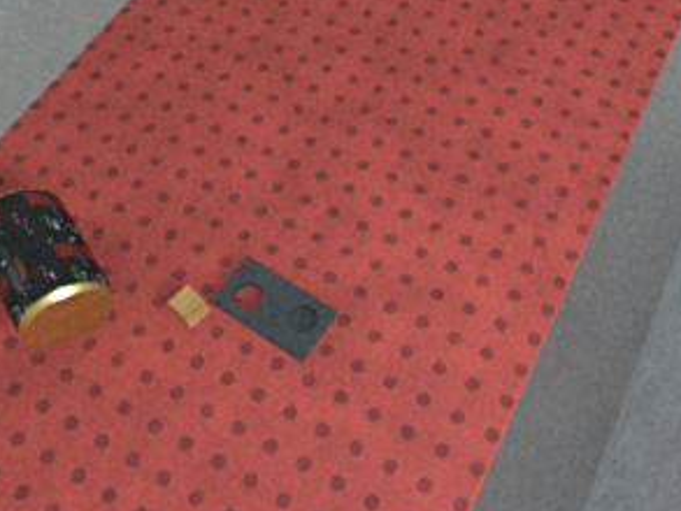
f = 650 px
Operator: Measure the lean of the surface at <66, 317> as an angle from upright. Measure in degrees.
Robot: 0°
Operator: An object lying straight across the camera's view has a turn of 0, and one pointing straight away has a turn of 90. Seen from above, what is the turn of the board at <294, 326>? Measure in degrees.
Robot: 35°
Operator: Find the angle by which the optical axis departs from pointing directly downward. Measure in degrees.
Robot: 27°
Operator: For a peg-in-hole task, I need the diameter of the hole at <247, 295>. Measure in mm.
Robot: 25 millimeters
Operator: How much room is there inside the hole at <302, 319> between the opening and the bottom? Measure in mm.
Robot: 7 millimeters
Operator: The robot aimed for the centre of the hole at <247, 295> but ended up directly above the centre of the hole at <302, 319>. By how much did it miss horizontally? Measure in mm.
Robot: 51 millimeters
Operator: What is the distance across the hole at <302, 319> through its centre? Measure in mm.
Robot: 25 millimeters
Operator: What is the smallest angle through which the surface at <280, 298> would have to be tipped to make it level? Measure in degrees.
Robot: 1°
